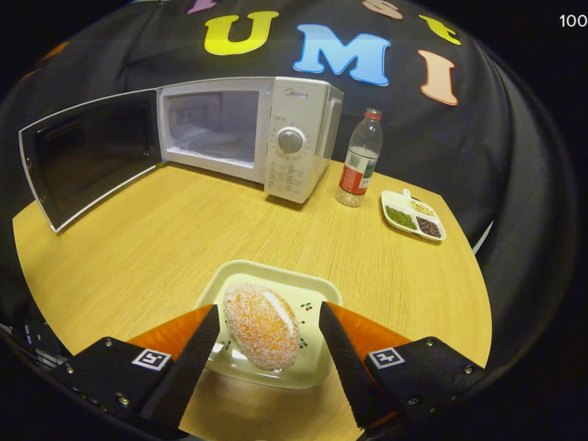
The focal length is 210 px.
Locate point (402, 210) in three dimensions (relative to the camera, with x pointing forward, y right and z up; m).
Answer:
(0.412, 0.242, 0.025)

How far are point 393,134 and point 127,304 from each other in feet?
2.747

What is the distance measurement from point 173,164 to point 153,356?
1.716ft

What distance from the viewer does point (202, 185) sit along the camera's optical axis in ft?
1.263

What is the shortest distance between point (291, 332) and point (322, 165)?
34.7 centimetres

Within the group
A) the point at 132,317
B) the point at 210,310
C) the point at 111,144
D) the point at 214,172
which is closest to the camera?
the point at 210,310

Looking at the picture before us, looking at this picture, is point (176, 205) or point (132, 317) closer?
point (132, 317)

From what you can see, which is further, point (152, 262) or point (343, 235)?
point (343, 235)

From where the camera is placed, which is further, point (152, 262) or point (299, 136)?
point (299, 136)

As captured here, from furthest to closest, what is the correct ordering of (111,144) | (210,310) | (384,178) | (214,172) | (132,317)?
(384,178)
(214,172)
(111,144)
(132,317)
(210,310)

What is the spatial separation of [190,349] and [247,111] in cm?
48.0

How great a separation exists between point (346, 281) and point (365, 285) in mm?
28

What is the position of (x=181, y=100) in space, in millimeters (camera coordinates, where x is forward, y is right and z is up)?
(350, -254, 329)

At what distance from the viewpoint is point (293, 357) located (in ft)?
0.436

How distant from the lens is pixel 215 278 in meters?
0.207

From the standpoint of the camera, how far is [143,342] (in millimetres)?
67

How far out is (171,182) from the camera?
37.4cm

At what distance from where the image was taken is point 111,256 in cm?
19.7

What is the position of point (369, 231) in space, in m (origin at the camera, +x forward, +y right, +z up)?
(0.355, 0.138, -0.022)

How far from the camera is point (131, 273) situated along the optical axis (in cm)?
19.1

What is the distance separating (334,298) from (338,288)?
0.029 m

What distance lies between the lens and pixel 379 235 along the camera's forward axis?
1.145 ft

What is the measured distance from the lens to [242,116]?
411 mm
